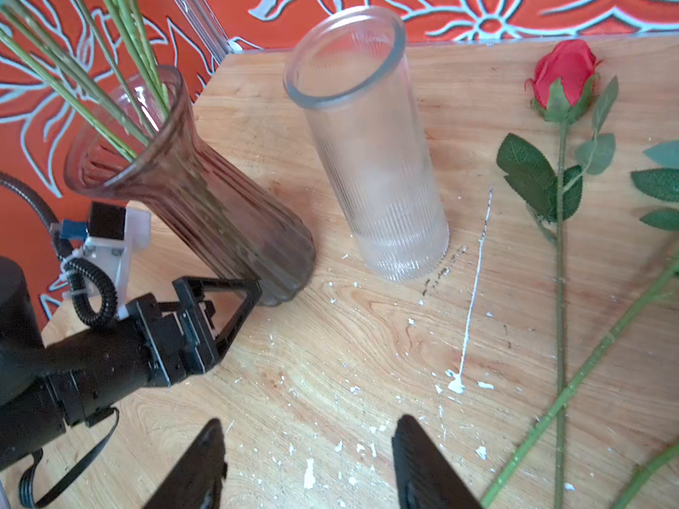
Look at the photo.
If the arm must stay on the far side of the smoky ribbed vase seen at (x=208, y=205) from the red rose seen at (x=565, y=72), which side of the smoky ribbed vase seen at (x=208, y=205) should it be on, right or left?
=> Left
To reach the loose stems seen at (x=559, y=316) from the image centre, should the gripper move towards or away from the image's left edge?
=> Away from
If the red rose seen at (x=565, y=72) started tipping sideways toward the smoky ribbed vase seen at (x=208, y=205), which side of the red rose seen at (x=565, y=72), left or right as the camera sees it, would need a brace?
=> Left
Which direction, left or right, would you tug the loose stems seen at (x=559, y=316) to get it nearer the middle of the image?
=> Left
